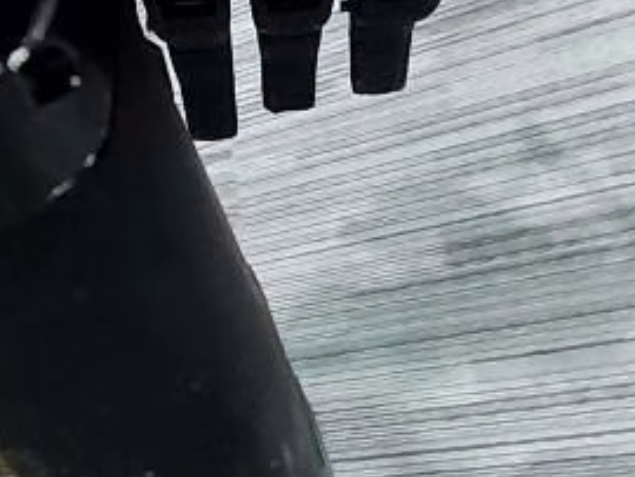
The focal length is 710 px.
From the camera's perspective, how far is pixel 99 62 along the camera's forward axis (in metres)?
0.065

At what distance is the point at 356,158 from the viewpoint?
0.709 meters

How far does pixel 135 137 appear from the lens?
0.236 ft

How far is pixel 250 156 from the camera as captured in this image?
737mm

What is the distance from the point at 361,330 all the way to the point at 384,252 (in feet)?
0.246

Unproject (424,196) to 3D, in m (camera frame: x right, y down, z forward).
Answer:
(0.096, -0.041, 0.684)

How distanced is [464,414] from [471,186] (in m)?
0.200

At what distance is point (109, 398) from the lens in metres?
0.086

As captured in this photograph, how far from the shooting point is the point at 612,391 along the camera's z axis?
61.2 cm

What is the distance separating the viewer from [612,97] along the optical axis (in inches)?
26.46

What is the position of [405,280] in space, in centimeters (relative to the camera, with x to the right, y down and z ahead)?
(7.6, 3.6, 66.6)

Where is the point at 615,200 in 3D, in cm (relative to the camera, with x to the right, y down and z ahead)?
(24.4, -3.4, 64.9)

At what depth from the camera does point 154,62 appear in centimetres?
7.4

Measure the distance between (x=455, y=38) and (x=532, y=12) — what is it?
0.072m

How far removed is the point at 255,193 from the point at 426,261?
182 millimetres

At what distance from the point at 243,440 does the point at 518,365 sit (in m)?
0.558

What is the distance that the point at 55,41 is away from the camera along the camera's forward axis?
59 millimetres
